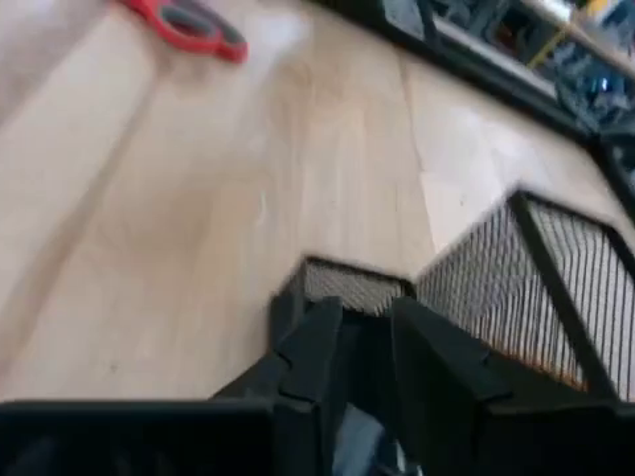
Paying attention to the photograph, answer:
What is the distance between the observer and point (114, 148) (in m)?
0.208

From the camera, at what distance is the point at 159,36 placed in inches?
11.01

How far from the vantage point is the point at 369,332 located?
0.178 m

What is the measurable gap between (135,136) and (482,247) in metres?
0.174

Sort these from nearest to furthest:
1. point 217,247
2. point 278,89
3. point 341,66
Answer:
point 217,247
point 278,89
point 341,66

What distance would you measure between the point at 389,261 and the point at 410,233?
0.113 ft

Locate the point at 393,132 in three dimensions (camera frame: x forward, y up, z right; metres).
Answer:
(0.345, 0.085, 0.062)

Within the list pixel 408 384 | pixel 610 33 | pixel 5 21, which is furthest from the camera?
pixel 610 33

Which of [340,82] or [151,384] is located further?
[340,82]

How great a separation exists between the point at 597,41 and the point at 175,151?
7.684ft

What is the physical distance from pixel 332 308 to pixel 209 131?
182 millimetres

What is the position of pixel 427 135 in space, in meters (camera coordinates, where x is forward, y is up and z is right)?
(0.372, 0.089, 0.096)

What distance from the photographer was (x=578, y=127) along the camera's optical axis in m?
0.543

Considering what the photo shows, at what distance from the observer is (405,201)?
29.4cm

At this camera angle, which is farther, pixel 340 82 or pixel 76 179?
pixel 340 82

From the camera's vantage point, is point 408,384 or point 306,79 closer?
point 408,384

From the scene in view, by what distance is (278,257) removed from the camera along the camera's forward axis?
214mm

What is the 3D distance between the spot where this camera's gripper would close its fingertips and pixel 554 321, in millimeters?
56

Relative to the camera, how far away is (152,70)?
0.841 feet

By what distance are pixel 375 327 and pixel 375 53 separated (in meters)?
0.334

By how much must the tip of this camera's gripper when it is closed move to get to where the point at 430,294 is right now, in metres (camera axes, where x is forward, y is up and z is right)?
(0.069, -0.005, 0.035)

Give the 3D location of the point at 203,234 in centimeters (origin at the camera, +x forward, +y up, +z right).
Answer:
(20.1, 0.2, -5.3)

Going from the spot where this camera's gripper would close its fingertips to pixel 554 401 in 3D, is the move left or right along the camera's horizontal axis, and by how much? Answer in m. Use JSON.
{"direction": "right", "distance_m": 0.019}

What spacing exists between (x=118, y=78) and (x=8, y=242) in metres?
0.121

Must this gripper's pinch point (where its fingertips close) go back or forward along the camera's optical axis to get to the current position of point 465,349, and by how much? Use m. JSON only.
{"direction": "back", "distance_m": 0.036}

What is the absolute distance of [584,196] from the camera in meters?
0.457

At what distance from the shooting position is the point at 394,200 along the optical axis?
0.949 feet
